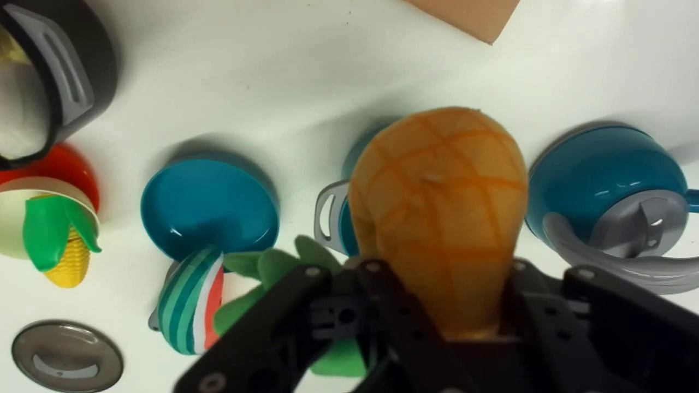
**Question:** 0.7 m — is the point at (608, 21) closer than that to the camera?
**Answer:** Yes

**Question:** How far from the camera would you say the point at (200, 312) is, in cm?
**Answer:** Around 33.2 cm

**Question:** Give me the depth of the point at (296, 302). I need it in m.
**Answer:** Around 0.113 m

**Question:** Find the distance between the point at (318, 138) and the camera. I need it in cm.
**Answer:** Around 33.6 cm

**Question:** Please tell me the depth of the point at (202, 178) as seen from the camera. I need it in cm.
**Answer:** Around 34.3 cm

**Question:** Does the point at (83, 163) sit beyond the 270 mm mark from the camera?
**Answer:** Yes

